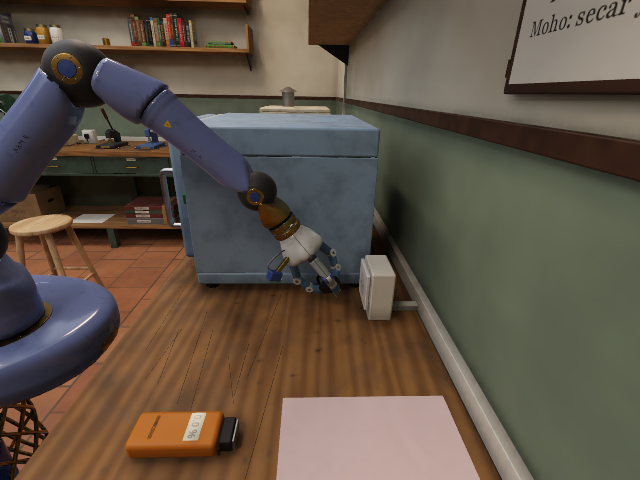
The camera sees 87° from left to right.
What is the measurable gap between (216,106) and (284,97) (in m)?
1.259

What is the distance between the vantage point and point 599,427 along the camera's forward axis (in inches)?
12.31

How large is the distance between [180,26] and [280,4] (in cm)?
84.6

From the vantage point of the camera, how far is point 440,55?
69.6 cm

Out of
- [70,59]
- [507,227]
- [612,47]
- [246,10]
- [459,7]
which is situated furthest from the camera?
[246,10]

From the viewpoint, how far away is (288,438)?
480 millimetres

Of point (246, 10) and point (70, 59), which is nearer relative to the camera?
point (70, 59)

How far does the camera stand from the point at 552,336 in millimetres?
373

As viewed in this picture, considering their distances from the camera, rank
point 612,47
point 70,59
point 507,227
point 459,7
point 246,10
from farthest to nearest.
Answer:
1. point 246,10
2. point 459,7
3. point 70,59
4. point 507,227
5. point 612,47

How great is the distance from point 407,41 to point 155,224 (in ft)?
8.910

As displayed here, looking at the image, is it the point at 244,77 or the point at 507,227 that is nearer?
the point at 507,227

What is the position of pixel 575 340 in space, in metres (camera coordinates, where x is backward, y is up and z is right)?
(-0.341, -0.101, 0.257)

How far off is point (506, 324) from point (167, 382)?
1.755 ft

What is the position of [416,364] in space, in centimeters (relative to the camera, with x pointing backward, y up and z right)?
(-61.7, -22.7, 17.6)

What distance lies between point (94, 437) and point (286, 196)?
52.4cm

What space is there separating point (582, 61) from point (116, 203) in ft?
12.991

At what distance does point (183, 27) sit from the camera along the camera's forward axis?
2.705m

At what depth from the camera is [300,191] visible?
74.8cm

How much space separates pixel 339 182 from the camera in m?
0.743

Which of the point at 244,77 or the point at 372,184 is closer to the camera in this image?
the point at 372,184

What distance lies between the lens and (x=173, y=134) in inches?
21.96

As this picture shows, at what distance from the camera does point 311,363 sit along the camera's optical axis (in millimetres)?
615

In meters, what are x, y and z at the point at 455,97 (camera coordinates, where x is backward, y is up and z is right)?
(-0.625, 0.262, 0.250)
